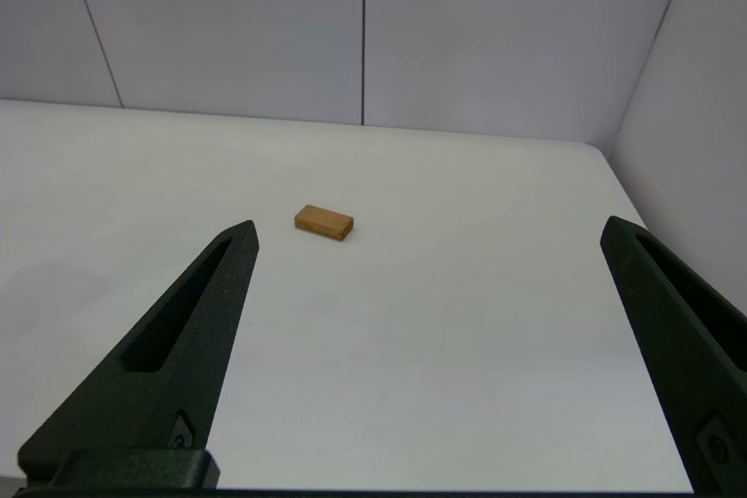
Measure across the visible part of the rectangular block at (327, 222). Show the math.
Actual size ≈ 6.2 cm
Endpoints: (297, 214), (351, 230)
Size in pixels = √((351 - 297)² + (230 - 214)²) = 56 px
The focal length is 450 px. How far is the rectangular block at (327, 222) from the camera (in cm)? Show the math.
Distance from the camera = focal length · actual size / size in pixels = 450 · 6.2 / 56 = 49.8 cm
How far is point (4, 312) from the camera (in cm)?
38.0
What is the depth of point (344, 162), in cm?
60.1
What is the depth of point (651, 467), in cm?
29.9
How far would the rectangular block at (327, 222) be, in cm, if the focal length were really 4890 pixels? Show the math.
Distance from the camera = focal length · actual size / size in pixels = 4890 · 6.2 / 56 = 541.4 cm
